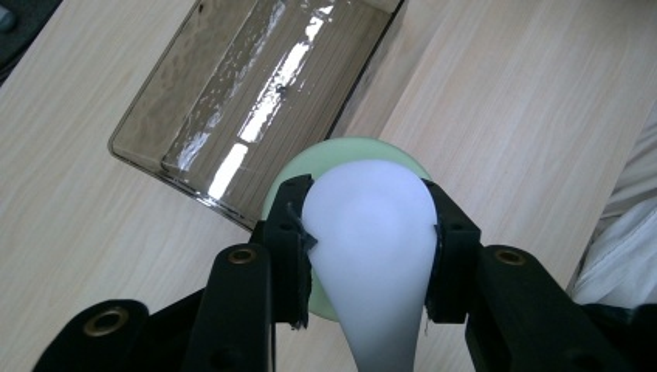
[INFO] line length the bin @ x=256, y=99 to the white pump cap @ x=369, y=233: 29.4 cm
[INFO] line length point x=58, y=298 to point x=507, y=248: 41.1 cm
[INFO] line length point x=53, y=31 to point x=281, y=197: 43.5 cm
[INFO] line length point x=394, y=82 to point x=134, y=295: 33.3 cm
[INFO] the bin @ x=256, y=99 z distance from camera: 34.5 cm
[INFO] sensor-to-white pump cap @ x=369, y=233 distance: 8.2 cm
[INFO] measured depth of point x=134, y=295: 32.5 cm
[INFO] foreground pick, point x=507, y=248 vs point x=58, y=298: point x=507, y=248
